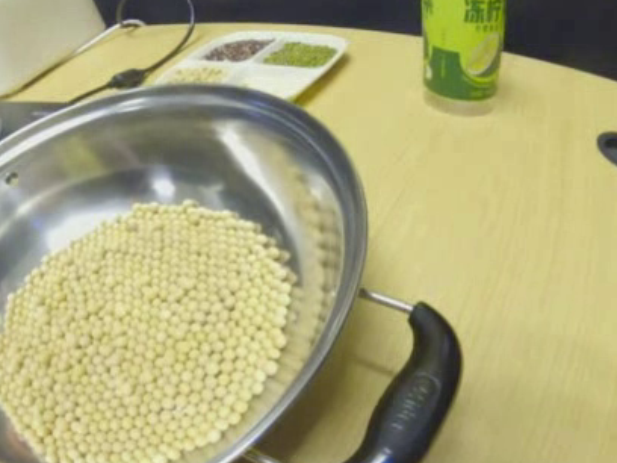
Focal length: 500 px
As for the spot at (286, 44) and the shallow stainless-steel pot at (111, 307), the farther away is the spot at (286, 44).
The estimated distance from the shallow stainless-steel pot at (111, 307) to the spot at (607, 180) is 34.9 centimetres.
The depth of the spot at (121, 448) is 18.5 centimetres.
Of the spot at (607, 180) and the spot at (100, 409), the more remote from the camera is the spot at (607, 180).
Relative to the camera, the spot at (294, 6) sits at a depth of 62.3 centimetres.
